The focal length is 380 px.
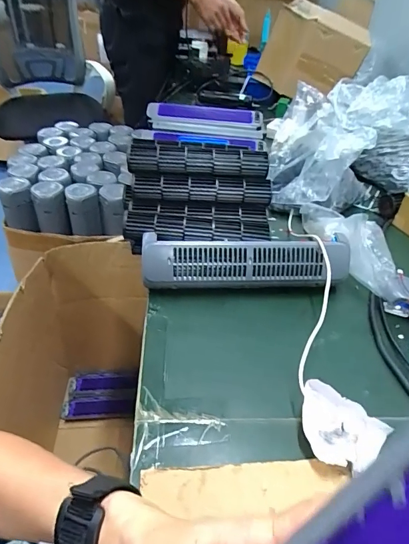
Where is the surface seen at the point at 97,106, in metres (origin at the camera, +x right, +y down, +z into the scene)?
(-0.443, -0.689, 1.583)

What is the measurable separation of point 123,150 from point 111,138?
10.0cm

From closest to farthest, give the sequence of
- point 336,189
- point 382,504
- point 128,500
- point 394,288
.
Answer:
point 382,504 → point 128,500 → point 394,288 → point 336,189

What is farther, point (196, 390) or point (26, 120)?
point (26, 120)

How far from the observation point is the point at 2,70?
1.512 meters

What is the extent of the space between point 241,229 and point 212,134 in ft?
1.211

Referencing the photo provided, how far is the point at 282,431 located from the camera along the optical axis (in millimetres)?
412

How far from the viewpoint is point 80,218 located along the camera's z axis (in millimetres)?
929

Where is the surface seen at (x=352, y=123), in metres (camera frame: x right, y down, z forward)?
(0.292, -0.294, 0.753)

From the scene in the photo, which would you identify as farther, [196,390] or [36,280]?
[36,280]

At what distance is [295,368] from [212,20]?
105.0cm

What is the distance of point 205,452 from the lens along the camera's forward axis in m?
0.389

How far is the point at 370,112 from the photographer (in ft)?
2.368

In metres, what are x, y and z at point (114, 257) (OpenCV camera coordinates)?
(-0.223, -0.037, 0.946)

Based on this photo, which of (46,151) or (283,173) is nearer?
(283,173)

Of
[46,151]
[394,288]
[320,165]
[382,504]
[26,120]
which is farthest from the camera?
[26,120]

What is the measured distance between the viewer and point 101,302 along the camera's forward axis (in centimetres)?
103.1

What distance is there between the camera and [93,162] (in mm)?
1020

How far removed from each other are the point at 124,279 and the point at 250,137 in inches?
18.17

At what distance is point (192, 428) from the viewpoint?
40.8 centimetres

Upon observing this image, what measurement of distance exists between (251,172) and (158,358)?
12.54 inches

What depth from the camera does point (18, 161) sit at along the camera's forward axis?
3.292 feet

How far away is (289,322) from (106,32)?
1.084m
